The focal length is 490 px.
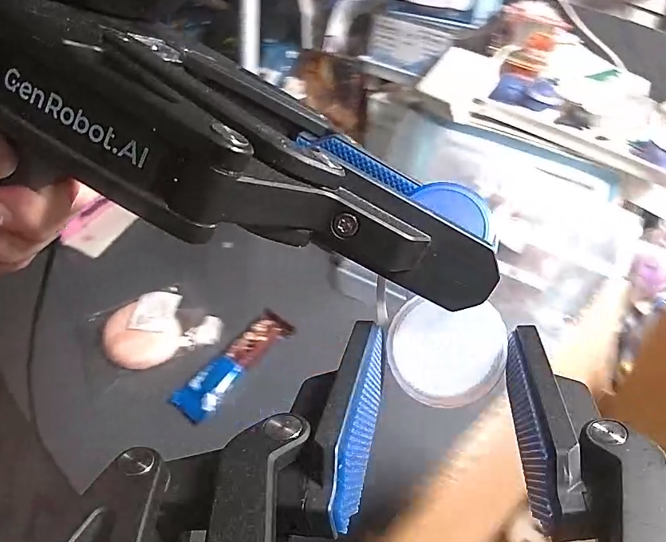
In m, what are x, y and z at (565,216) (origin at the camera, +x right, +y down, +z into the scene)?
(0.183, -0.041, 0.357)

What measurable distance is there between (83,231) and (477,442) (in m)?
0.499

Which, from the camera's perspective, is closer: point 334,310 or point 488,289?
point 488,289

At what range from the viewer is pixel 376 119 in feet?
1.585

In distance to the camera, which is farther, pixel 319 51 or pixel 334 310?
pixel 319 51

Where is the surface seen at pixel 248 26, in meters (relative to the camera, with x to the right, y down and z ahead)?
(-0.086, -0.217, 0.407)

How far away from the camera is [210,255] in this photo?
483 millimetres

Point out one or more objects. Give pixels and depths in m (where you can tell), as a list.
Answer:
- blue cap (451, 211)
- chocolate bar (232, 371): 0.366 m
- white cap (447, 359): 0.120 m
- wrapped bun (148, 338): 0.371 m

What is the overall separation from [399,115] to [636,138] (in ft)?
0.752

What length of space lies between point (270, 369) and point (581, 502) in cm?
33.0

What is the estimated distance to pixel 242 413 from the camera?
34.9 cm

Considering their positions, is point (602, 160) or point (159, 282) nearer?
point (602, 160)

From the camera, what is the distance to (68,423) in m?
0.331

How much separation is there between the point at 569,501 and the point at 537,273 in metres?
0.336

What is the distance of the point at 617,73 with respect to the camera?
0.422m

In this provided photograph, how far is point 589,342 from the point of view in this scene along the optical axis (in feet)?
0.586

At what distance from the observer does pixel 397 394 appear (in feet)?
1.187

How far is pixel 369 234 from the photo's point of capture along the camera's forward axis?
0.096 m
